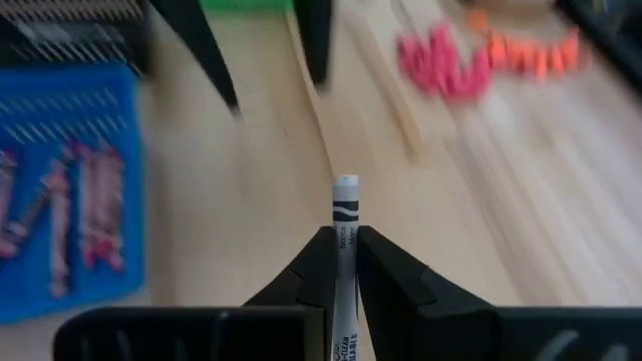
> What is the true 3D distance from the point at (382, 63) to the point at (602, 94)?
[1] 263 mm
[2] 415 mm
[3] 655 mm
1
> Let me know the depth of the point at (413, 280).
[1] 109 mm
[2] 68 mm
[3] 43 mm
2
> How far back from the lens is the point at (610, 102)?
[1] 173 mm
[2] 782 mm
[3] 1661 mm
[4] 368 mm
4
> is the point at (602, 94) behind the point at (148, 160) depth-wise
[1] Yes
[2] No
1
